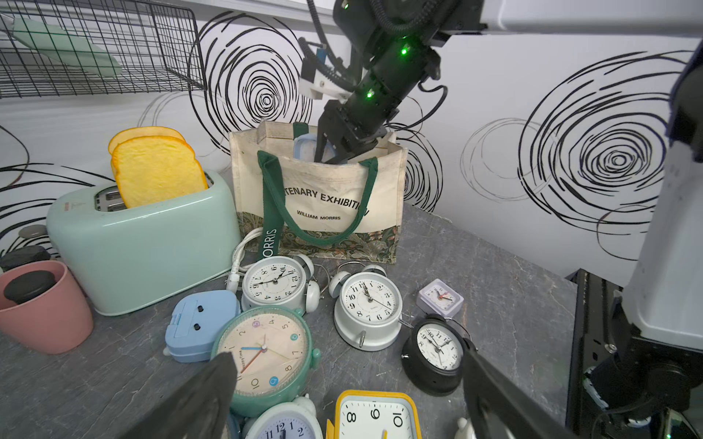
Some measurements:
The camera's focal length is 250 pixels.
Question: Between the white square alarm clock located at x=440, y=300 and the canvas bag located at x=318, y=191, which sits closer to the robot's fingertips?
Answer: canvas bag

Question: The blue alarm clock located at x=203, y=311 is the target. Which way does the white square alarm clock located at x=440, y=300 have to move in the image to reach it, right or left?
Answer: left

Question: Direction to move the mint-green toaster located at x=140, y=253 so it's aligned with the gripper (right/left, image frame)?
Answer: right

